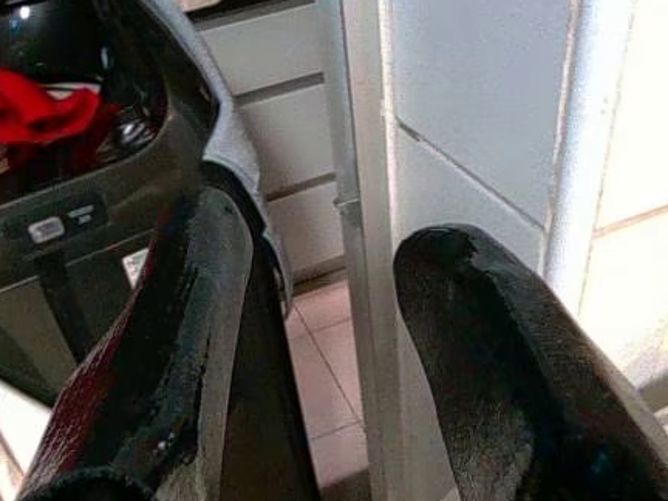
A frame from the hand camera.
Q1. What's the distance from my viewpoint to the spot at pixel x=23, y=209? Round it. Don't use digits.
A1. Thirty-six centimetres

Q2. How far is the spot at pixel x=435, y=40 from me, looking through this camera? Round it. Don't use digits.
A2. Twenty-seven centimetres

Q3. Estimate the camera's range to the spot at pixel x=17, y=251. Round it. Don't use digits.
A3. Thirty-seven centimetres

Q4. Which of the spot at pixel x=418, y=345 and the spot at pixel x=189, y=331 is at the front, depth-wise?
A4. The spot at pixel x=189, y=331

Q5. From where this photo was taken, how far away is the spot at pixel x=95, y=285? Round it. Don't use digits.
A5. Forty centimetres

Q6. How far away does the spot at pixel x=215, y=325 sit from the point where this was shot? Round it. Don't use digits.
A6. Seven centimetres

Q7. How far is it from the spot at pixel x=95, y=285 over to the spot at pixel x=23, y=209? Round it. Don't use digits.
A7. Seven centimetres

